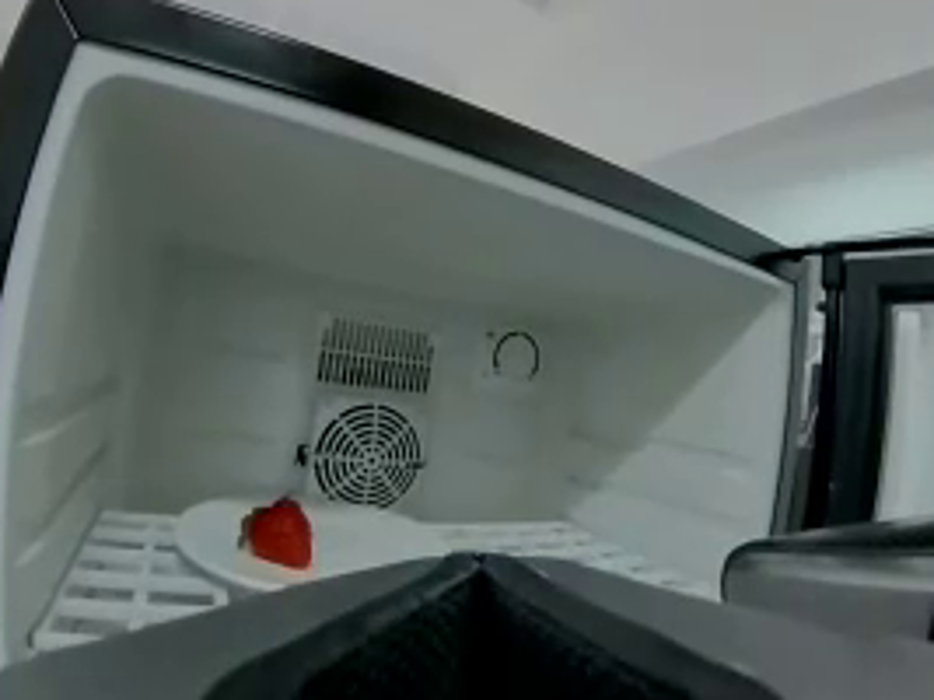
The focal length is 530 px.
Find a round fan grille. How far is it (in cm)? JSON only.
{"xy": [365, 456], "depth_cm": 36.0}
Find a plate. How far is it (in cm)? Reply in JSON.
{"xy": [358, 537], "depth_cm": 31.8}
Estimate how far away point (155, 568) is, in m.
0.21
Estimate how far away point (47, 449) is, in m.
0.15
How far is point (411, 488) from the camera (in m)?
0.39
